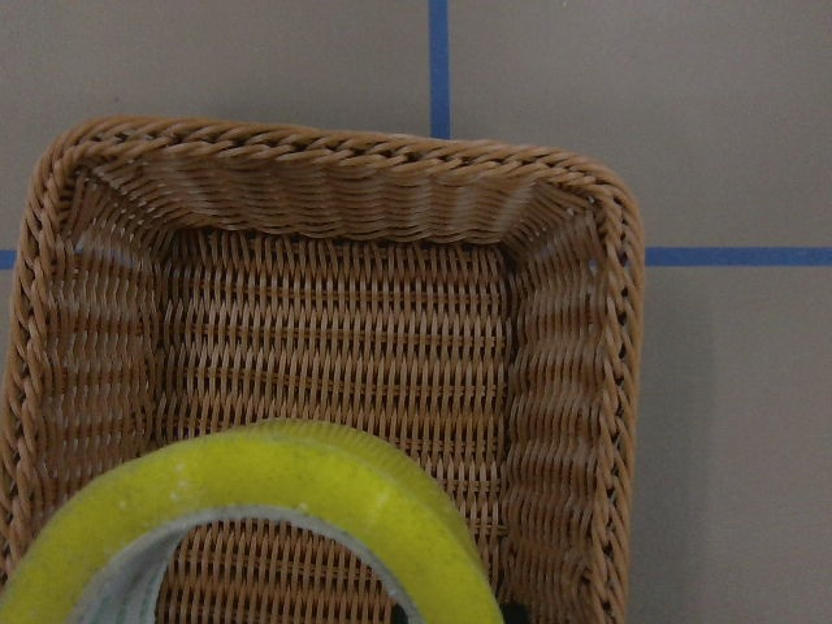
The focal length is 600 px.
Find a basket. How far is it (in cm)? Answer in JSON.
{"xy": [425, 293], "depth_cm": 29.7}
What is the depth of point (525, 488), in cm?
28.0
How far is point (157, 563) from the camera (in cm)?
13.0
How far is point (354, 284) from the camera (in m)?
0.298
